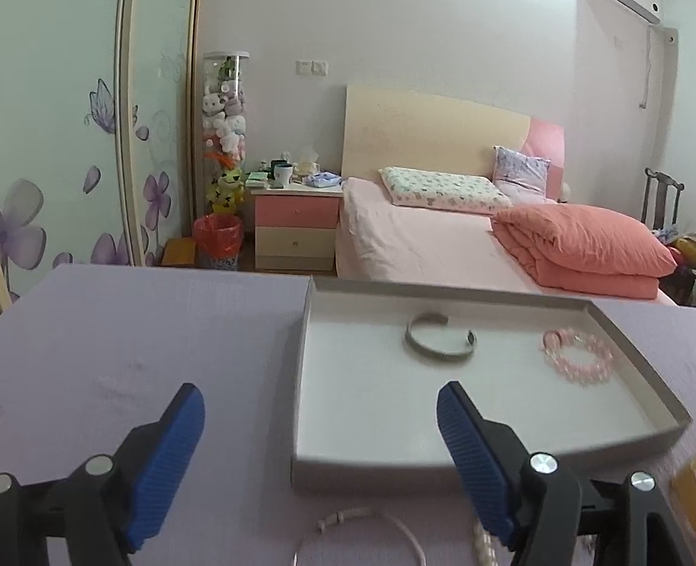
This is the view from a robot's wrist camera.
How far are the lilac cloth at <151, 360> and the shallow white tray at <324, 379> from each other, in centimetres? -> about 14.3 centimetres
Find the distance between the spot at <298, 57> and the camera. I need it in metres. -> about 1.877 metres
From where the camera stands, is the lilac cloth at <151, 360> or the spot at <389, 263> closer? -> the lilac cloth at <151, 360>
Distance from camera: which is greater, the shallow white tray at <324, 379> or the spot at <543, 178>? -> the spot at <543, 178>
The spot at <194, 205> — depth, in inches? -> about 84.4 inches
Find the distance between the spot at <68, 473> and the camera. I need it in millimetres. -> about 166 millimetres
